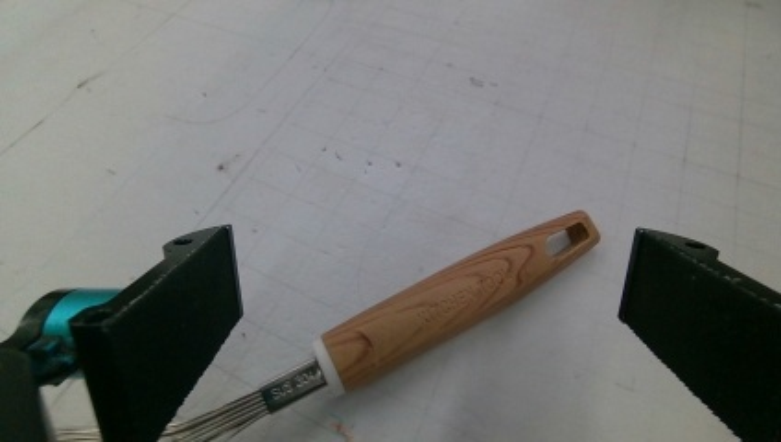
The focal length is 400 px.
how wide the wooden handle is?

0.8 in

What's the camera depth reading for the wooden handle?

5.3 in

